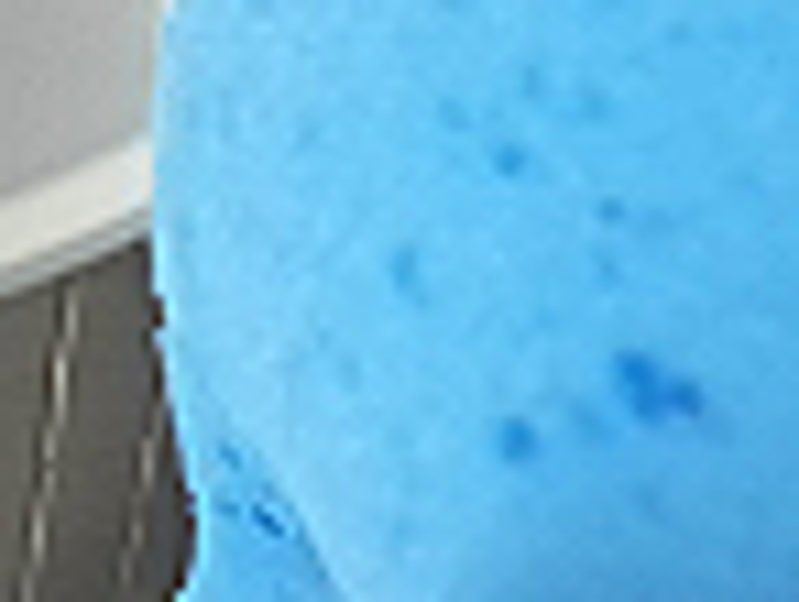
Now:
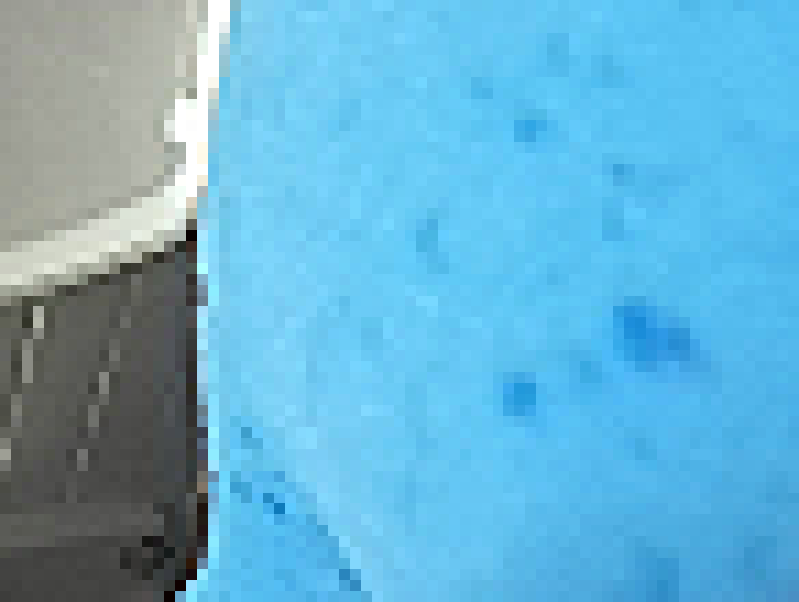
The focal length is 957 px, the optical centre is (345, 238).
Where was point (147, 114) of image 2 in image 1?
[65, 10]
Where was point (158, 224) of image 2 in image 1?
[103, 190]
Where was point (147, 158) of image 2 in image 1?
[75, 85]
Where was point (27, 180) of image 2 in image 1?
out of view
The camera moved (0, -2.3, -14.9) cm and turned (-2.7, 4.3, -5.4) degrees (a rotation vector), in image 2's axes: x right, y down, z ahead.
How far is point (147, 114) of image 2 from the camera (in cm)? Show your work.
Same point in image 1: (65, 10)
Lens distortion: small
Without the rotation = (65, 10) rotated by (2.7, -4.3, 5.4) degrees = (7, -74)
Parallax in y = -74 - 114 = -188 px
Pixels from centre = -74 - 238 = -312 px
Depth = (focal length · move down - pixels from centre · move ahead) / parallax = (957 · (-2.3) - (-312) · (-14.9)) / (-188) = (-2201.1 - 4648.8) / (-188) = -6849.9 / (-188) = 36.4 cm
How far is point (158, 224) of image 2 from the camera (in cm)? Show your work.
Same point in image 1: (103, 190)
Lens distortion: small
Without the rotation = (103, 190) rotated by (2.7, -4.3, 5.4) degrees = (32, 116)
Parallax in x = 32 - 158 = -126 px
Pixels from centre = 32 - 345 = -313 px
Depth = (focal length · move right - pixels from centre · move ahead) / parallax = (957 · 0 - (-313) · (-14.9)) / (-126) = (0 - 4663.7) / (-126) = -4663.7 / (-126) = 37.0 cm
